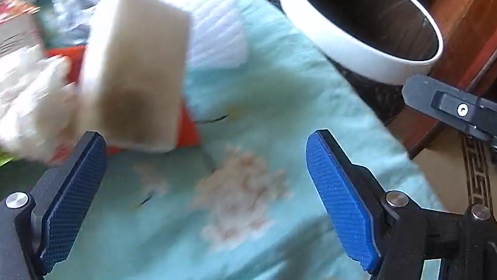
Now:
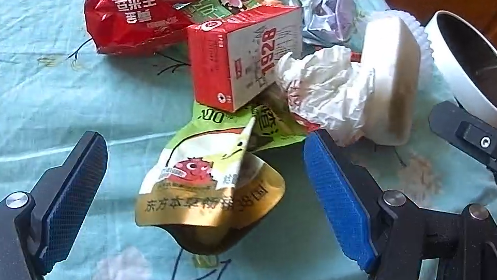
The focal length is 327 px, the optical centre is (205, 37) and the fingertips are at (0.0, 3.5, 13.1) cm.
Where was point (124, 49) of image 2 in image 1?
out of view
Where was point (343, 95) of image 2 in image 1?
[16, 106]
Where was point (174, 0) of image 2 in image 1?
out of view
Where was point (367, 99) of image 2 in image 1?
[52, 105]
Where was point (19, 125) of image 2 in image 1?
out of view
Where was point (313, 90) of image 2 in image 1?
out of view
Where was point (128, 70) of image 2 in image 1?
out of view
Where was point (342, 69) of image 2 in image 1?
[25, 75]
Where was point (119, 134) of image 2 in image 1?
out of view
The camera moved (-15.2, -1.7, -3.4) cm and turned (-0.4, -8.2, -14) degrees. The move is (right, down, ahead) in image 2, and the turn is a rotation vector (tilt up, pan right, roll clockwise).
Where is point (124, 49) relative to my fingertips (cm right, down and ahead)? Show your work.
Same point in image 1: out of view, so can't triangulate
Depth ≈ 22.7 cm
Right of the camera = (x − centre x) × depth ÷ focal length = (124 − 205) × 22.7 ÷ 327 = -5.6 cm
Down from the camera = (y − centre y) × depth ÷ focal length = (49 − 37) × 22.7 ÷ 327 = 0.8 cm
From the fingertips = (right, down, depth) − fingertips = (-5.6, 0.8, 22.7) − (0.0, 3.5, 13.1) = (-5.6, -2.7, 9.6) cm
Would closing now pinch that exact spot? no
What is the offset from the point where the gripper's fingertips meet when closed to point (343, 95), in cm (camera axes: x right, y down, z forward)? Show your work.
Same point in image 1: (16, 106)
Lens distortion: too large to triangulate
Depth ≈ 17.8 cm
Right of the camera ≈ 8.1 cm
Down from the camera ≈ 3.4 cm
From the fingertips = (right, down, depth) − fingertips = (8.1, 3.4, 17.8) − (0.0, 3.5, 13.1) = (8.1, -0.1, 4.7) cm
Would closing now pinch that exact spot? no
